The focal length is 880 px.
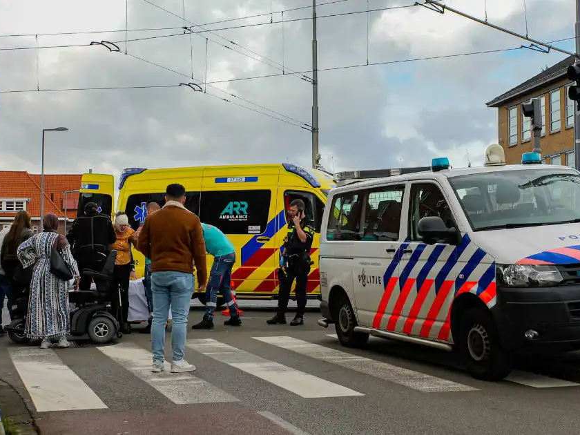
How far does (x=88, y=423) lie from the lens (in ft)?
19.5

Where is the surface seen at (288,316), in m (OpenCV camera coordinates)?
(-0.03, 1.75, 15.56)

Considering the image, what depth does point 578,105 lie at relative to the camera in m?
13.6

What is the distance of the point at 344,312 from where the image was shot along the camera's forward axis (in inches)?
404

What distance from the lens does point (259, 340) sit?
11132 mm

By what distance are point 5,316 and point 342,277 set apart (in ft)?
31.3

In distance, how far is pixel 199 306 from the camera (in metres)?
18.2

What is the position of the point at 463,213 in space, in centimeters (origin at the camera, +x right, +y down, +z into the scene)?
(159, -3, 807)

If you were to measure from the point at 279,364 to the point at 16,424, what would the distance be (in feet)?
11.2

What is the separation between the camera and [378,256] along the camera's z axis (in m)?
9.33

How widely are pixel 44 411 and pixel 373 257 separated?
417 cm

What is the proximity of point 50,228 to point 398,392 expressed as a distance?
5.50 m

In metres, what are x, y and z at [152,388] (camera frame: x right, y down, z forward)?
(-1.15, 1.43, 7.37)

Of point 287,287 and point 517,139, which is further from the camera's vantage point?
point 517,139

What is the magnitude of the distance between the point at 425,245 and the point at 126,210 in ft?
34.5

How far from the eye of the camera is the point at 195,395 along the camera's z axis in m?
6.98

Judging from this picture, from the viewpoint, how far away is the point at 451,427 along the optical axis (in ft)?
18.7

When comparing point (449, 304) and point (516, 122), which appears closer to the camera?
point (449, 304)

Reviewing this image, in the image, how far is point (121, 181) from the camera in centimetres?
1824

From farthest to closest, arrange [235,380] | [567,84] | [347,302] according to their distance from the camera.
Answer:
[567,84] > [347,302] > [235,380]

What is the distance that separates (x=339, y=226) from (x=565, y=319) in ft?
12.9

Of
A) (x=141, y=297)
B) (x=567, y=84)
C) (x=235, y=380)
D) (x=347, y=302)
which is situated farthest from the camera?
(x=567, y=84)

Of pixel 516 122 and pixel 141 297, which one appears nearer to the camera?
pixel 141 297
